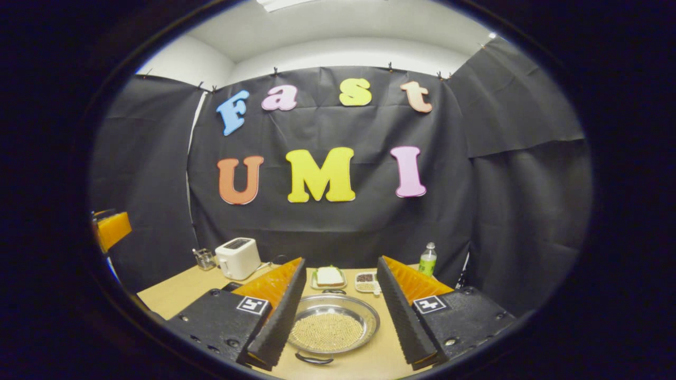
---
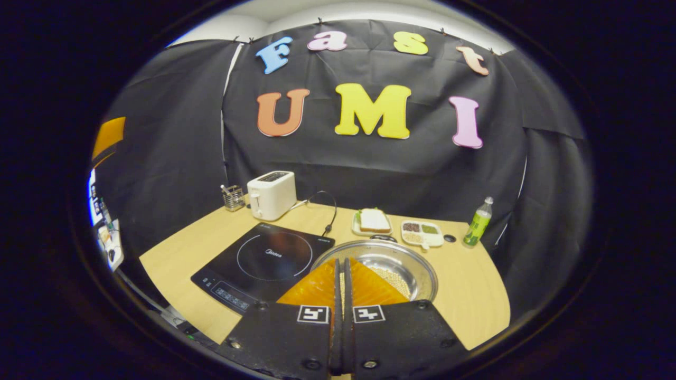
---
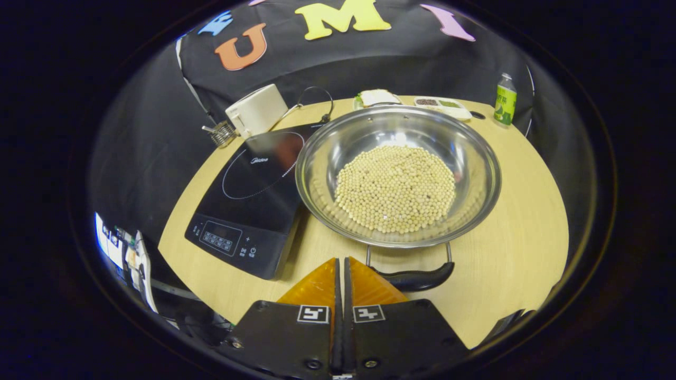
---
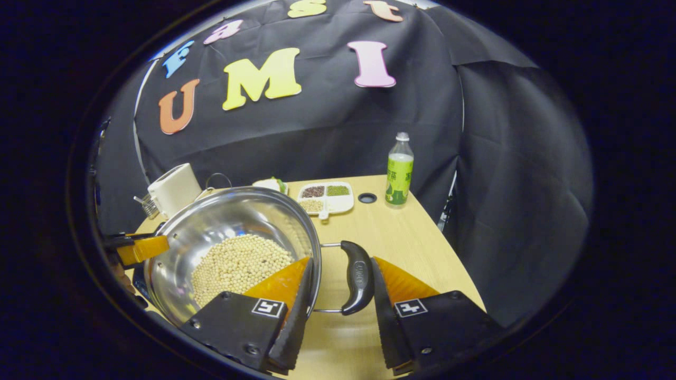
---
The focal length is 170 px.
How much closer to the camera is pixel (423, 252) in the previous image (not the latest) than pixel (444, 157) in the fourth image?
484 millimetres
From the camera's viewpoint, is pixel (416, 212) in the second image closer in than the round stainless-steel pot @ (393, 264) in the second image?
no
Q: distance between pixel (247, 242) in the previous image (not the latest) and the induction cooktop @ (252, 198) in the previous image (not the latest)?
87 millimetres
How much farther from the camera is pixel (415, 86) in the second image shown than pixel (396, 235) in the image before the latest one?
406 millimetres
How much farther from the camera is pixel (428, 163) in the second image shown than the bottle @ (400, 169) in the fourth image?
346 millimetres
